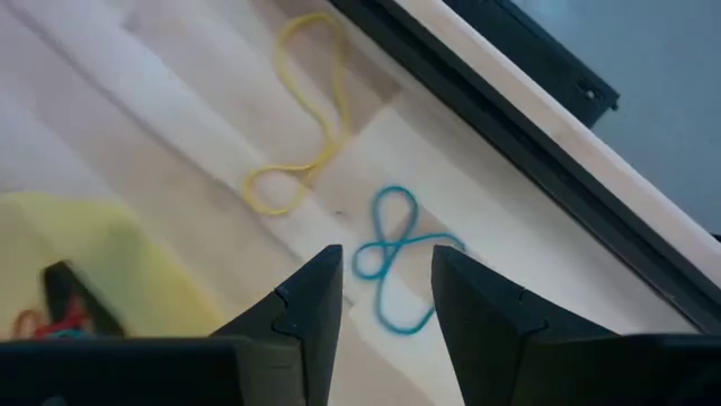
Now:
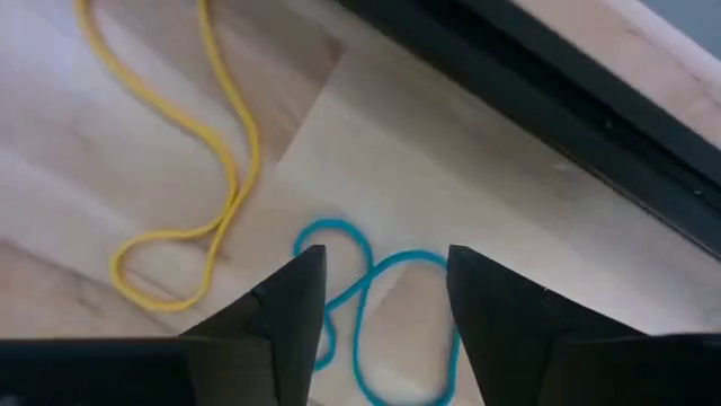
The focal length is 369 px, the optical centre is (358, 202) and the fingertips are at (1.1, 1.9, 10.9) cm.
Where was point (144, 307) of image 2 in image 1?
[254, 210]
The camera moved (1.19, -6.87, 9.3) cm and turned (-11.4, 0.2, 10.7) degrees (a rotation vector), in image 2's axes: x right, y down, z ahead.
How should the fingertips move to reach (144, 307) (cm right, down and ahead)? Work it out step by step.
Same point in image 1: (254, 210)
Lens distortion: small
Without the rotation = (254, 210) rotated by (11.4, -0.2, -10.7) degrees = (248, 156)
Parallax in y = 156 - 307 = -151 px
Pixels from centre = 156 - 202 = -46 px
Depth = (focal length * move down - pixels from centre * move ahead) / parallax = (369 * (-6.87) - (-46) * 9.3) / (-151) = (-2535.03 - (-427.8)) / (-151) = -2107.23 / (-151) = 14.0 cm
Right of the camera = (x - centre x) * depth / focal length = (144 - 358) * 14.0 / 369 = -8.1 cm
Down from the camera = (y - centre y) * depth / focal length = (307 - 202) * 14.0 / 369 = 4.0 cm
From the fingertips = (right, down, depth) - fingertips = (-8.1, 4.0, 14.0) - (1.1, 1.9, 10.9) = (-9.2, 2.1, 3.1) cm
Would closing now pinch that exact spot? no
